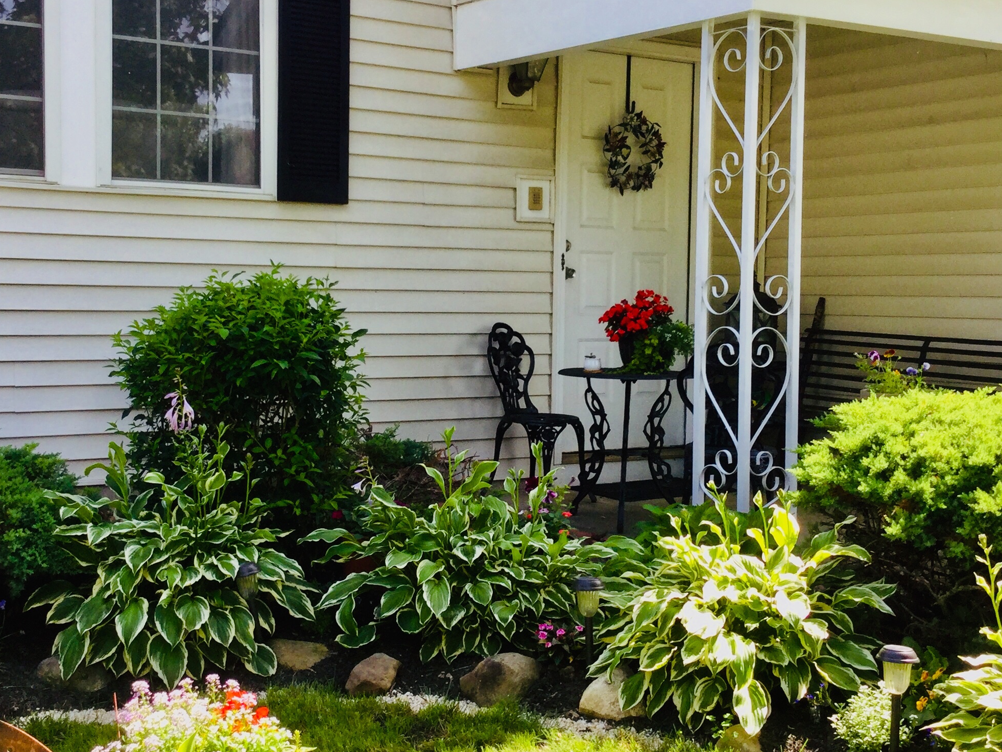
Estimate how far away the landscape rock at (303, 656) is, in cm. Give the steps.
Edge pixels: (271, 648), (328, 653)
Real span: about 20.2 cm
Apparent span = sqrt((328 - 271)^2 + (653 - 648)^2) = 57 px
Focal length: about 1220 px
Depth = focal length * real span / apparent span = 1220 * 20.2 / 57 = 432.4 cm
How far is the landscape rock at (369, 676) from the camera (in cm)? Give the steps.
Edge pixels: (346, 690), (400, 662)
Real span: about 20.3 cm
Apparent span = sqrt((400 - 346)^2 + (690 - 662)^2) = 61 px
Depth = focal length * real span / apparent span = 1220 * 20.3 / 61 = 406.0 cm
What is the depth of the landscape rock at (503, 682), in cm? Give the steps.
Edge pixels: (459, 687), (537, 666)
Real span: about 26.8 cm
Apparent span = sqrt((537 - 459)^2 + (687 - 666)^2) = 81 px
Depth = focal length * real span / apparent span = 1220 * 26.8 / 81 = 403.7 cm
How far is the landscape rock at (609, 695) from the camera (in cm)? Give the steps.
Edge pixels: (577, 707), (644, 707)
Real span: about 21.0 cm
Apparent span = 644 - 577 = 67 px
Depth = focal length * real span / apparent span = 1220 * 21.0 / 67 = 382.4 cm
